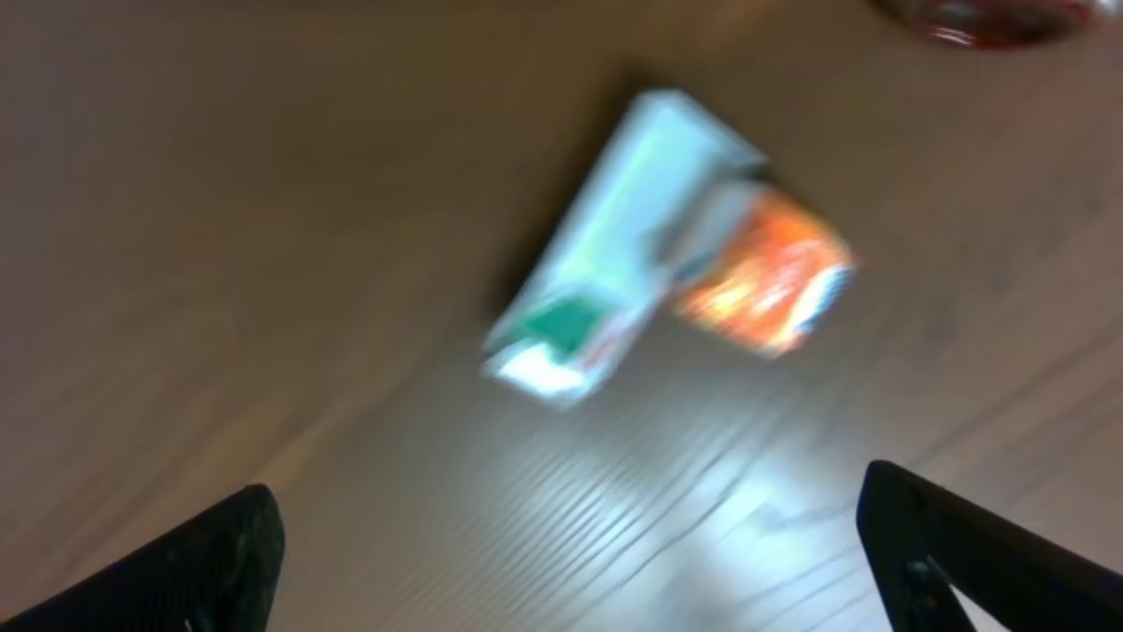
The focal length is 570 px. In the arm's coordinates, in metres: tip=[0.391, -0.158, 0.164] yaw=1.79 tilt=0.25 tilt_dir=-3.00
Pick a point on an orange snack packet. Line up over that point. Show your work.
Orange snack packet: pixel (762, 297)
Going straight down, the gripper lands at: (551, 327)
Gap right in the image ≈ 0.089 m
Gap up in the image ≈ 0.015 m
Image right, in the arm's axes = (cos(yaw), sin(yaw)) = (cos(1.79), sin(1.79)) = (-0.217, 0.976)
Image up, in the arm's axes = (-sin(yaw), cos(yaw)) = (-0.976, -0.217)
Move = gap right * image right + gap up * image up = 0.089 * (-0.217, 0.976) + 0.015 * (-0.976, -0.217) = (-0.034, 0.084) m
New position = tip + move = (0.391, -0.158) + (-0.034, 0.084) = (0.357, -0.074) m
Distance to move = sqrt((-0.034)^2 + 0.084^2) = 0.091 m
Lined up already (within 0.02 m)? 0.091 >= 0.02, so no
